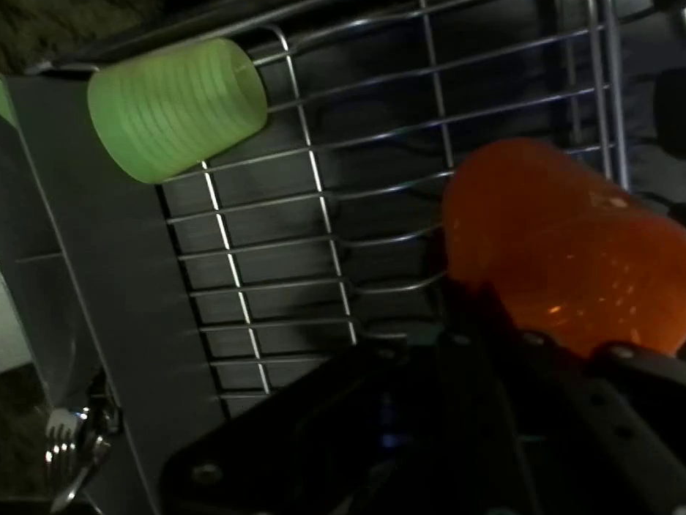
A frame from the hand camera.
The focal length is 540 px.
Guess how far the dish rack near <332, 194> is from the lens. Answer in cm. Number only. 36.7
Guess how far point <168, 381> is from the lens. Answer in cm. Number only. 39.8
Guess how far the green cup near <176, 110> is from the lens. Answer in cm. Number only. 31.3
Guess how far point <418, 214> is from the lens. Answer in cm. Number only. 35.4
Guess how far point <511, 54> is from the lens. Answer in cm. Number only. 30.6
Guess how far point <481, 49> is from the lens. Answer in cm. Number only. 31.0
